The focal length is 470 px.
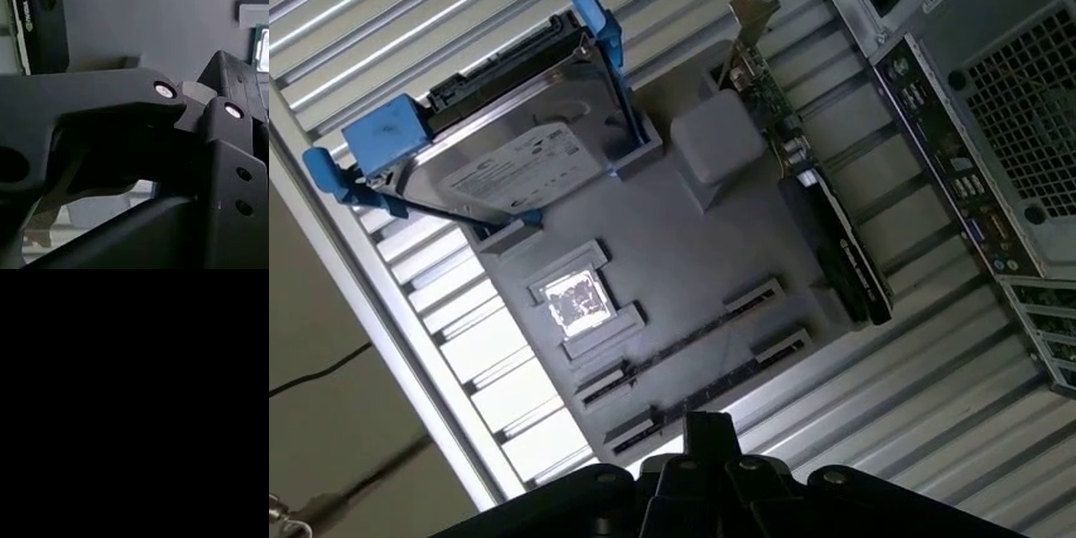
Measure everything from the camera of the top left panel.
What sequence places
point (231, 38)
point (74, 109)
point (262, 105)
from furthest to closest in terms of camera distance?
1. point (231, 38)
2. point (262, 105)
3. point (74, 109)

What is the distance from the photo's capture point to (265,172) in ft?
0.316

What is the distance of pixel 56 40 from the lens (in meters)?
0.284

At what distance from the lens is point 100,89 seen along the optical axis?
103 millimetres

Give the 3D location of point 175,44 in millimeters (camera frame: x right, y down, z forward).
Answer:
(29, -63, 320)

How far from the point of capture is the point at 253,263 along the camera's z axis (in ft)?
0.235

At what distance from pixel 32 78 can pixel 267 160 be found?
0.187 feet

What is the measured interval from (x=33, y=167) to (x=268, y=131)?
67mm

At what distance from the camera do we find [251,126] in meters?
0.116

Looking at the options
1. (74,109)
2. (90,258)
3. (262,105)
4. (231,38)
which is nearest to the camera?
(90,258)

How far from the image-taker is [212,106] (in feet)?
0.385

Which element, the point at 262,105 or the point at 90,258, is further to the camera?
the point at 262,105

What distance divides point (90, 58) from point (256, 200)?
0.864ft

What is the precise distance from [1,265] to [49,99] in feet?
0.104

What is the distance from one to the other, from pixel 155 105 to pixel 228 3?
213 mm

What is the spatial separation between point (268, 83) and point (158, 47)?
82 mm

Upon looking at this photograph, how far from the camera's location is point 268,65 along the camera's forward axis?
1.016 feet

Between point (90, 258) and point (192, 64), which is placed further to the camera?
point (192, 64)

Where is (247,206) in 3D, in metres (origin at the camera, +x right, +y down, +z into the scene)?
(0.021, 0.013, 0.084)

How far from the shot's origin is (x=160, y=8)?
30.6 cm

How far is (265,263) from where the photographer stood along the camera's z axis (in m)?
0.073

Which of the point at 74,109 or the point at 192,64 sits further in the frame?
the point at 192,64

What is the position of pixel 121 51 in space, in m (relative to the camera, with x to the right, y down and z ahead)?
(-0.008, -0.059, 0.329)
